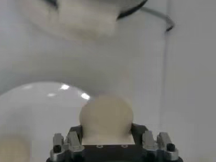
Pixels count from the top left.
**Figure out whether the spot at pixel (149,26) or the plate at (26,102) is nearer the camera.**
Should be the plate at (26,102).

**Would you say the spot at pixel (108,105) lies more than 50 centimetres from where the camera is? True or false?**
False

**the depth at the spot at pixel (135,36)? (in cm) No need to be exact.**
That's 52 centimetres.

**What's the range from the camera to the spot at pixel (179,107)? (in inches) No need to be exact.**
Roughly 22 inches.

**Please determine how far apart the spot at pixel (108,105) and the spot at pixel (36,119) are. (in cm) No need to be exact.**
Around 22 centimetres, point to point.

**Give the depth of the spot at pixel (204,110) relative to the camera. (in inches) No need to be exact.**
It's about 24 inches away.

